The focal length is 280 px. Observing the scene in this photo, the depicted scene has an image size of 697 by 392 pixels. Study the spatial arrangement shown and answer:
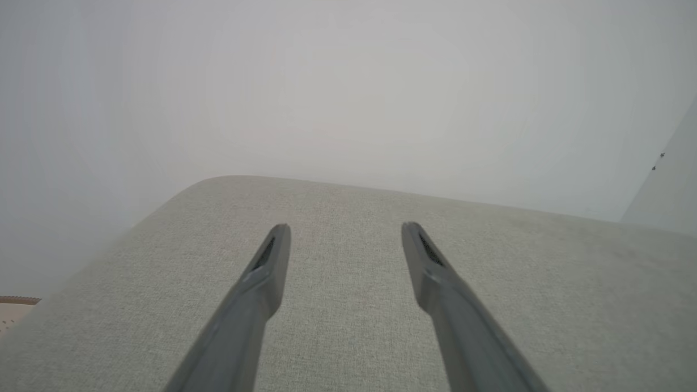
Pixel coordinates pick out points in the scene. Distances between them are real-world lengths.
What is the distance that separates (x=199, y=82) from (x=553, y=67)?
0.728 meters

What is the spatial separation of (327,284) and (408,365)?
10.3 cm

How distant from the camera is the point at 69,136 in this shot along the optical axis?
59.9 centimetres

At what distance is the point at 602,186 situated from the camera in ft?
2.201

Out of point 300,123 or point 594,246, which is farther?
point 300,123

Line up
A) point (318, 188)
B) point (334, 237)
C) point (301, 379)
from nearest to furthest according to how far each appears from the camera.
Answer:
point (301, 379)
point (334, 237)
point (318, 188)

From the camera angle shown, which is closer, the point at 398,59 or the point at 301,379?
the point at 301,379

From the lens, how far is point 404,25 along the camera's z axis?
0.514 meters

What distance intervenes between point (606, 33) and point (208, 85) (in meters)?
0.805

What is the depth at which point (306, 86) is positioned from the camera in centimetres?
57.8

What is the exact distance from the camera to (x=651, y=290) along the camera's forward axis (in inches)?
11.18

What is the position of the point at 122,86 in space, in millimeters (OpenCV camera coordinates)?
(-487, -235, 580)

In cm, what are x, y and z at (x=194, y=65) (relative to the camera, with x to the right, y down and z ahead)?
(-31.4, -26.8, 55.8)

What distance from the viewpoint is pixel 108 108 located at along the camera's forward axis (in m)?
0.605

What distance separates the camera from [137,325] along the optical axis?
236mm

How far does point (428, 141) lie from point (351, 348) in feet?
1.651

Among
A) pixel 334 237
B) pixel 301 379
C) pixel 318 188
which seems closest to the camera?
pixel 301 379

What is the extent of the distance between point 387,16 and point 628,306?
0.546 meters

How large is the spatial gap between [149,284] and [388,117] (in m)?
0.508

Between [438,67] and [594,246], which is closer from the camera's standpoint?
[594,246]

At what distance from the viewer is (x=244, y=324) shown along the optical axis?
6.7 cm

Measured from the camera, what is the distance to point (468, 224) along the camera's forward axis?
382 mm

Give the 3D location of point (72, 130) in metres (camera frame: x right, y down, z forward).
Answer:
(-0.614, -0.146, 0.594)
